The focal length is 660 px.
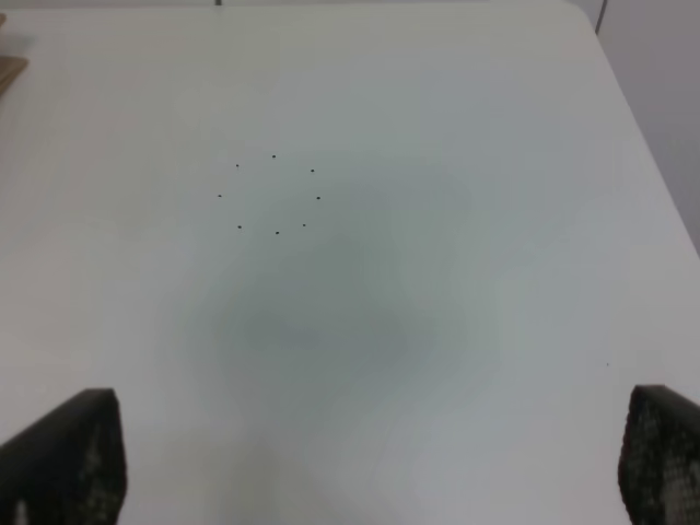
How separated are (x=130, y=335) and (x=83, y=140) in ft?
0.67

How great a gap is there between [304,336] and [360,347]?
0.04 meters

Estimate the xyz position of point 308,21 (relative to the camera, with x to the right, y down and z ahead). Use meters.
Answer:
(-0.038, -0.240, 0.650)

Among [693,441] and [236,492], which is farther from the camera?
[236,492]

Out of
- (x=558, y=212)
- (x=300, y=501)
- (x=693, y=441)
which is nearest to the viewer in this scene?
(x=693, y=441)

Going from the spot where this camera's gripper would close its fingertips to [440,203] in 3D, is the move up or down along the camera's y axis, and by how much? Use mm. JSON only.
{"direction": "up", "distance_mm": 77}

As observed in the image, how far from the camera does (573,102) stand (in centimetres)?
56.1

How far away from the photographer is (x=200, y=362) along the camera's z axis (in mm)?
399

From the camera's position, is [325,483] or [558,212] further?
[558,212]

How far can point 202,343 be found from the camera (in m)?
0.41

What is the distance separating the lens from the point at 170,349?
40.5cm

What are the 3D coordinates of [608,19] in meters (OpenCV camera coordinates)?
(0.272, -0.258, 0.694)

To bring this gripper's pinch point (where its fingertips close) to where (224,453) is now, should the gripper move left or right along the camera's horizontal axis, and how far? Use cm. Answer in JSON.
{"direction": "left", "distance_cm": 7.2}

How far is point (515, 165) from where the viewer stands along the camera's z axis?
0.51 metres

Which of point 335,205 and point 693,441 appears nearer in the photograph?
point 693,441

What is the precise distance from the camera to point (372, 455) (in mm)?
362

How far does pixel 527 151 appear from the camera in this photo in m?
0.52

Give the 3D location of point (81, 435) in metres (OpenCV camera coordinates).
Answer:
(-0.040, 0.026, 0.101)

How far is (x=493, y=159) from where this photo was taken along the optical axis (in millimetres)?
515

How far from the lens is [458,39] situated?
2.056 ft

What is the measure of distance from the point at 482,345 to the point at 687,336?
12.1cm

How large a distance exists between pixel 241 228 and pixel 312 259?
0.06 meters

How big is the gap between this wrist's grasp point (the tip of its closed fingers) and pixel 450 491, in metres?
0.25

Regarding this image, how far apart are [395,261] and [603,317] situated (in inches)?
5.38

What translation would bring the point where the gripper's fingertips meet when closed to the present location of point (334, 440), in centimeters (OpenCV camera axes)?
(-1.2, 6.6, 24.8)

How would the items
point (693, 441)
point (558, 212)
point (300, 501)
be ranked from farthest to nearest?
1. point (558, 212)
2. point (300, 501)
3. point (693, 441)

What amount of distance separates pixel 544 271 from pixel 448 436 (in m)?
0.14
